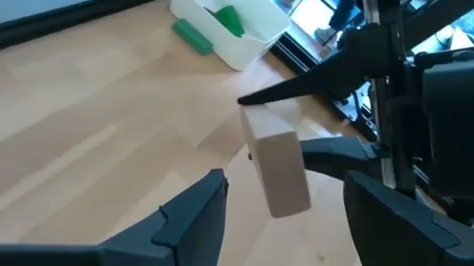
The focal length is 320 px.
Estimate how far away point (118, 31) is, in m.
0.49
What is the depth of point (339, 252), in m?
0.47
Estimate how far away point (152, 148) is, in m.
0.40
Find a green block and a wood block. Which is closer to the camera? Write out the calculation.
Green block: at (184, 28), depth ≈ 54.9 cm
Wood block: at (271, 136), depth ≈ 12.0 cm
Comparison: 12.0 < 54.9
Closer to the camera: wood block
